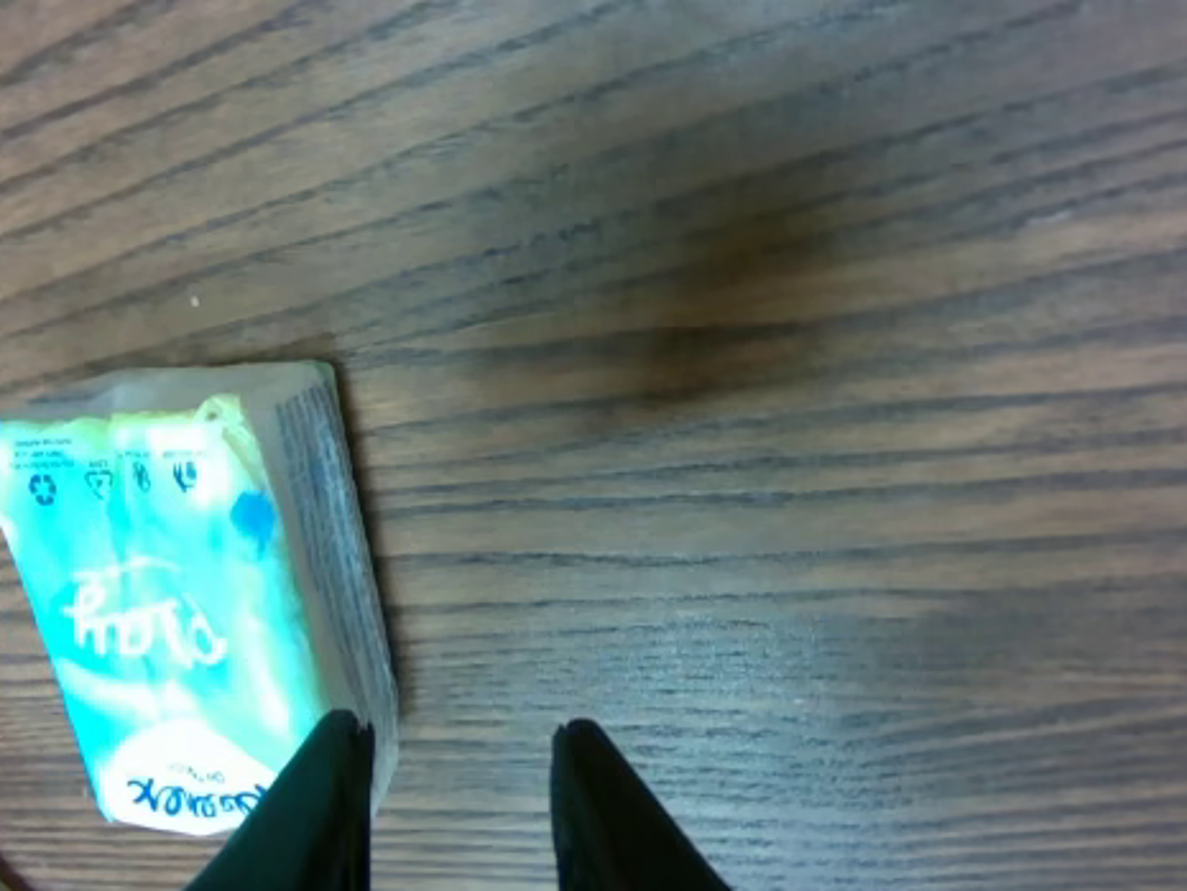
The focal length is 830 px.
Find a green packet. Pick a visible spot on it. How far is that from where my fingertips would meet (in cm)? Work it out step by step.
Where the fingertips would meet: pixel (483, 760), depth: about 9.5 cm
Green packet: pixel (167, 473), depth: about 11.2 cm
Ahead = object depth - fingertip depth = 11.2 - 9.5 = 1.7 cm
Right of the fingertips: about -4.3 cm
Down from the fingertips: about -3.2 cm
Distance = sqrt(ahead^2 + right^2 + down^2) = sqrt(1.7^2 + (-4.3)^2 + (-3.2)^2) = 5.6 cm
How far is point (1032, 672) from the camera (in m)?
0.124
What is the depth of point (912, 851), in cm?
14.0
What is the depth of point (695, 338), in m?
0.118
